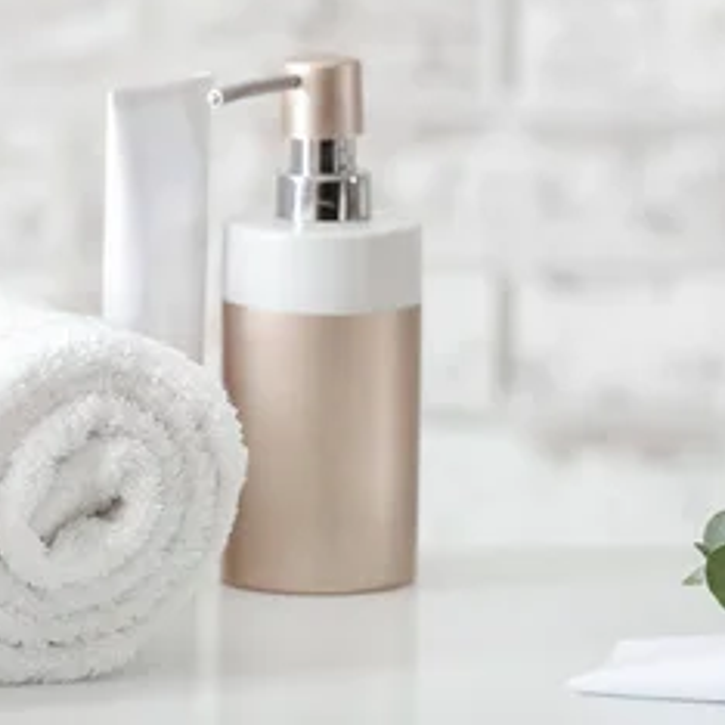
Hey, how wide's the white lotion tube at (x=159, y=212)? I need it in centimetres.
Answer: 4 cm.
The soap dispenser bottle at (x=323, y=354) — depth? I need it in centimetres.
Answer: 142 cm.
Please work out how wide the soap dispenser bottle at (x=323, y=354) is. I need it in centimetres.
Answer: 7 cm.
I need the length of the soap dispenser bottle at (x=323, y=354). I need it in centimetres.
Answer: 19 cm.
